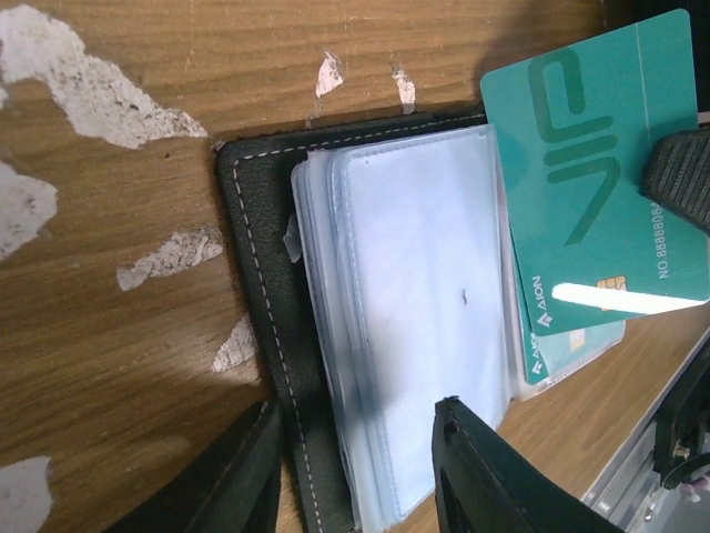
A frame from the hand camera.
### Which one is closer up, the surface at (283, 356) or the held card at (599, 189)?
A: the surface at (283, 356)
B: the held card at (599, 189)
A

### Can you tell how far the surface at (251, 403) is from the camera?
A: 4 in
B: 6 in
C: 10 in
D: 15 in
A

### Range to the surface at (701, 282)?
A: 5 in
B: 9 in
A

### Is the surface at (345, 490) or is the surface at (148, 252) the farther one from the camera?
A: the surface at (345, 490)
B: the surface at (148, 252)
A

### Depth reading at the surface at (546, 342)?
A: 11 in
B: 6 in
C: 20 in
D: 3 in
B

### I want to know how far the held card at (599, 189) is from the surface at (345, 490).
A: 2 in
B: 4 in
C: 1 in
B

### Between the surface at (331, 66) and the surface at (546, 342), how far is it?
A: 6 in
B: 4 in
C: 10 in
B

